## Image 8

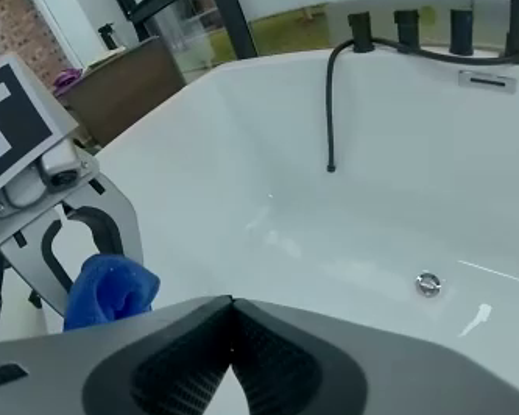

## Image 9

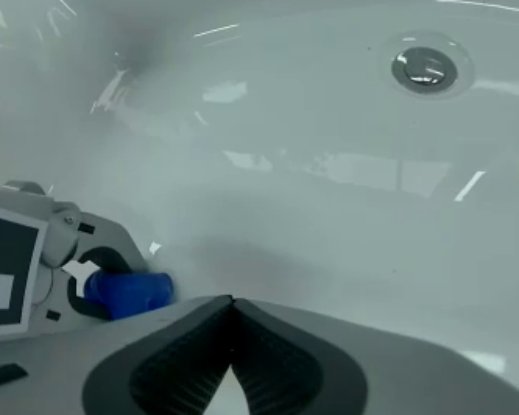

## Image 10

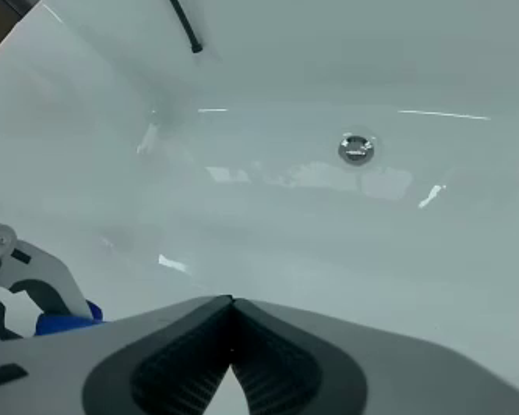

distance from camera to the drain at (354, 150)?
The scene depth at the drain at (354, 150) is 44.9 cm.

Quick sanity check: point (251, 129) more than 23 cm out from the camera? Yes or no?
yes

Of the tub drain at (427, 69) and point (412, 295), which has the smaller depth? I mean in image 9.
Between point (412, 295) and the tub drain at (427, 69), the nearer to the camera turns out to be point (412, 295).

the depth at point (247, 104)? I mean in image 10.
The camera is separated from point (247, 104) by 53.8 cm.

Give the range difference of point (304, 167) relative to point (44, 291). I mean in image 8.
The front-to-back separation from point (44, 291) back to point (304, 167) is 57.7 cm.

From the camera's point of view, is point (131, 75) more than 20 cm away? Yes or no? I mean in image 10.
yes

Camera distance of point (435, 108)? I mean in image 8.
The estimated depth of point (435, 108) from the camera is 38.8 cm.

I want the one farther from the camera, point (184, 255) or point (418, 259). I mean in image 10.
Checking point (184, 255) against point (418, 259), the farther from the camera turns out to be point (184, 255).

